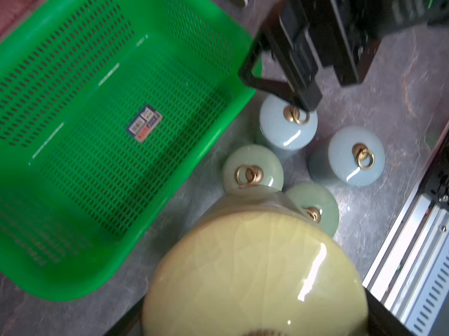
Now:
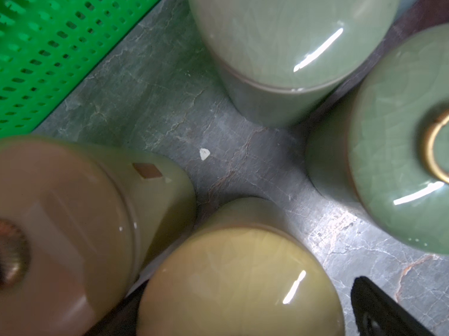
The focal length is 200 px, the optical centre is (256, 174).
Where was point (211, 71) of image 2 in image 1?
[219, 188]
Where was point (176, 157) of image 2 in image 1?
hidden
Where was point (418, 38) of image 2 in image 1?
[289, 190]
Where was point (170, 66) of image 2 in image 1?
[199, 190]
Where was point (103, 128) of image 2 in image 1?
[168, 227]
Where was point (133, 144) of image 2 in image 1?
[185, 231]
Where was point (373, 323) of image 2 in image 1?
on the gripper
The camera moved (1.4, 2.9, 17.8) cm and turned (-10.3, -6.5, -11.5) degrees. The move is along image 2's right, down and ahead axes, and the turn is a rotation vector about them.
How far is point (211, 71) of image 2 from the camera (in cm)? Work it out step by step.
In image 1: (219, 188)
Lens distortion: small, but non-square pixels can throw off triangulation
Depth by eye ≈ 15.7 cm
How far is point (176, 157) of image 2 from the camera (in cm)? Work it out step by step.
In image 1: hidden, so can't triangulate
Depth by eye ≈ 16.0 cm
